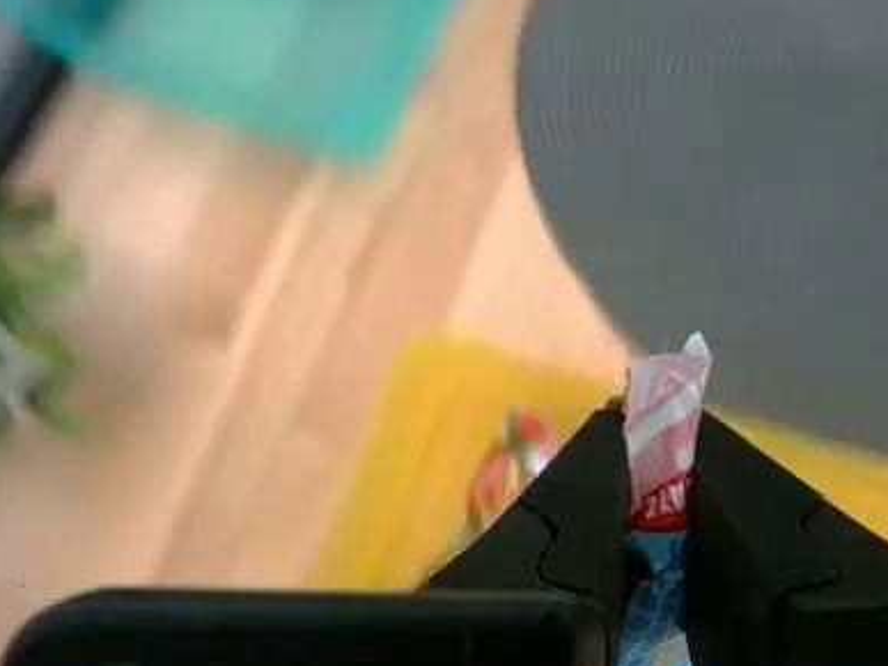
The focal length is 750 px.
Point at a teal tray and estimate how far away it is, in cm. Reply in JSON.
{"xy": [292, 58], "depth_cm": 39.5}
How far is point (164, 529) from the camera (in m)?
0.33
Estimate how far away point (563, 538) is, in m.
0.07
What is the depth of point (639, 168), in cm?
36.9
